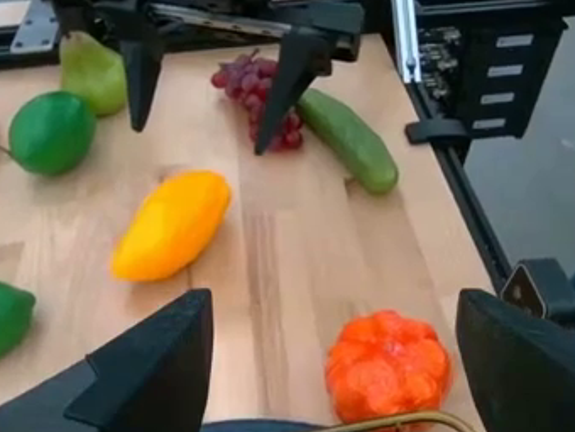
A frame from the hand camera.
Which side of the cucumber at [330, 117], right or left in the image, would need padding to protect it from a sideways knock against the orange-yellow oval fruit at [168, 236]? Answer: Left.
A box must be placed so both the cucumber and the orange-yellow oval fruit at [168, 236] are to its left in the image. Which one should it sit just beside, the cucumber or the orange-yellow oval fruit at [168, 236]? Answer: The cucumber.
